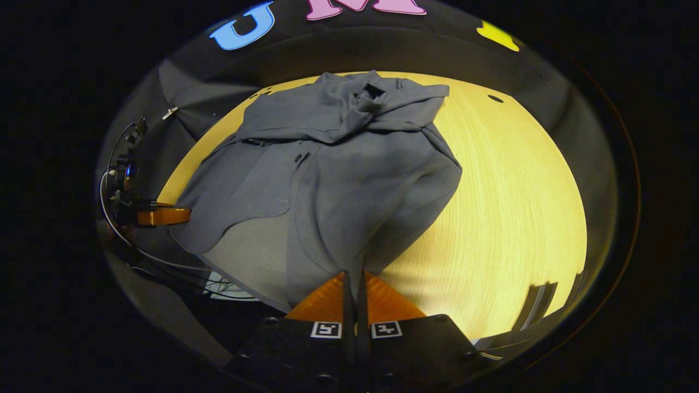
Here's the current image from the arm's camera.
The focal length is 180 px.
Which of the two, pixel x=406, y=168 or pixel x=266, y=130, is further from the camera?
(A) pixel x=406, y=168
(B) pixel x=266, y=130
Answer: B
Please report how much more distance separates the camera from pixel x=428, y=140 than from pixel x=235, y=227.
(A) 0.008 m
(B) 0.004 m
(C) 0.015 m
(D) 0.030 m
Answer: D
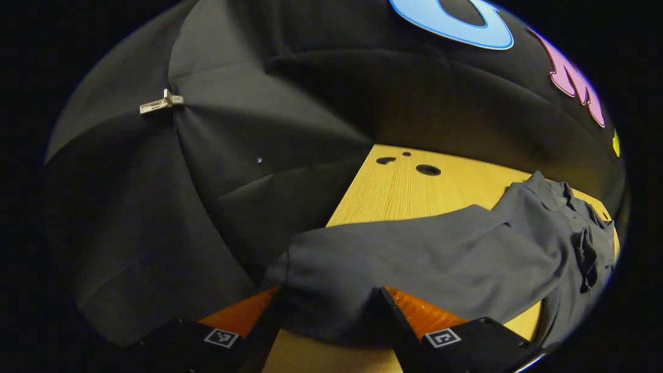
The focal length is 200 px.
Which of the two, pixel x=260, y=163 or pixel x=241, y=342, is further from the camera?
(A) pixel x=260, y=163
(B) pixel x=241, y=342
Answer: A
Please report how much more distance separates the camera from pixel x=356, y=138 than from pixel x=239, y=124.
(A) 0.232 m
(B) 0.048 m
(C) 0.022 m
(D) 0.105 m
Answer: D
